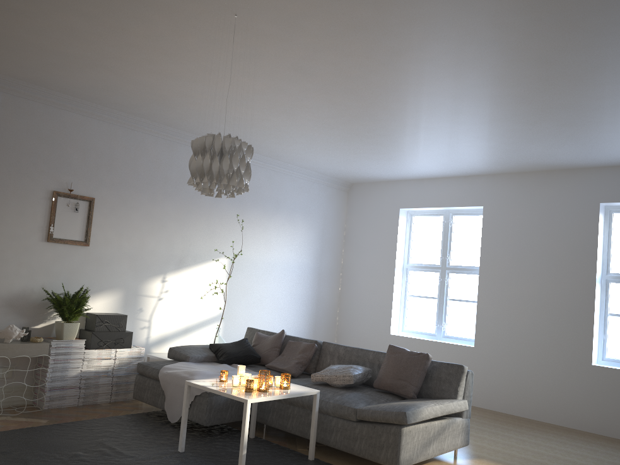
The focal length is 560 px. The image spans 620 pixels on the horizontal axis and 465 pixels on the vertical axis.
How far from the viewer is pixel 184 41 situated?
3.69m

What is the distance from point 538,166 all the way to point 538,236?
0.80 m

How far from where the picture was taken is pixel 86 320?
531 centimetres

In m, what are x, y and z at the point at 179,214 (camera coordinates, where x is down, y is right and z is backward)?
(-0.19, -1.43, -6.11)

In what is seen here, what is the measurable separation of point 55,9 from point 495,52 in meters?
2.68

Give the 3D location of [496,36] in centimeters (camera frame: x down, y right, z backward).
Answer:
(-113, 107, -324)

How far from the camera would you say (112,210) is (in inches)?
218

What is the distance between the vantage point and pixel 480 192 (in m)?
6.91

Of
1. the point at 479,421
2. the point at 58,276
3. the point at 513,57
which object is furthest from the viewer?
the point at 479,421

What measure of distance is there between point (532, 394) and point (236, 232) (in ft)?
12.6

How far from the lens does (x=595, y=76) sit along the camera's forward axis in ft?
12.0

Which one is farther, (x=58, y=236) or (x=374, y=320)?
(x=374, y=320)

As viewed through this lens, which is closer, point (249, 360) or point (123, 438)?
point (123, 438)

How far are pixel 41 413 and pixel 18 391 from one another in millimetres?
375

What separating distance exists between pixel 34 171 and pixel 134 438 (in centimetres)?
251

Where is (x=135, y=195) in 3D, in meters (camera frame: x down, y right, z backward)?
(-0.38, -1.78, -5.72)

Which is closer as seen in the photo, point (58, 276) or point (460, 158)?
point (58, 276)

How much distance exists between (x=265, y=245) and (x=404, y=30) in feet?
13.7

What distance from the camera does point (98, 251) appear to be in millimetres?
5419

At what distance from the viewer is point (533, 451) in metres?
4.83

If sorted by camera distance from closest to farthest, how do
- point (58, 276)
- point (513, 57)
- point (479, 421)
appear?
point (513, 57) < point (58, 276) < point (479, 421)

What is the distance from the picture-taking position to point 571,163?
5948mm

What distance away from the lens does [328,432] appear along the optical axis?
4.12 m
